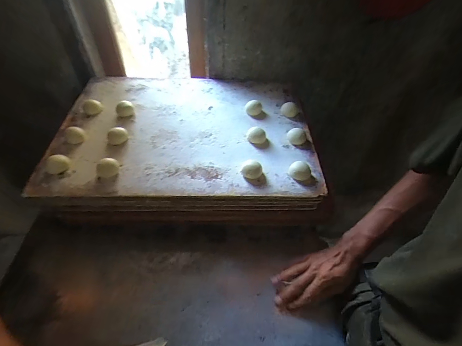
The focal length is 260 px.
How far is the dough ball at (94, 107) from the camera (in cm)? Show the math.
Opposite edges: (82, 107), (103, 107)
True size ≈ 5.3 cm
Size in pixels = 103 − 82 = 21 px
Distance = focal length × true size / size in pixels = 260 × 5.3 / 21 = 65.6 cm
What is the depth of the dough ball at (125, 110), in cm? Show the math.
Opposite edges: (115, 109), (134, 109)
True size ≈ 4.7 cm
Size in pixels = 134 − 115 = 19 px
Distance = focal length × true size / size in pixels = 260 × 4.7 / 19 = 64.3 cm
